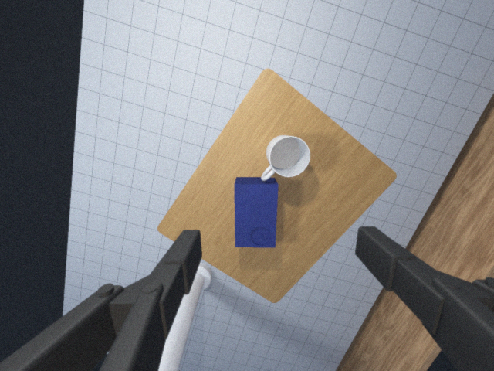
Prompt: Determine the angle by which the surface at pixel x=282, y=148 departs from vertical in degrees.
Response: 90 degrees

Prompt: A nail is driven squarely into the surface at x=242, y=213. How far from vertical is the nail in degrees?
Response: 0 degrees

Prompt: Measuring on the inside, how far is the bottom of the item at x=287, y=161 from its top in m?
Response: 0.084 m

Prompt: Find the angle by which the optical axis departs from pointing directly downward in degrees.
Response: 15 degrees

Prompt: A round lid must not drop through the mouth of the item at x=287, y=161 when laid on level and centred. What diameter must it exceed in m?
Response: 0.084 m

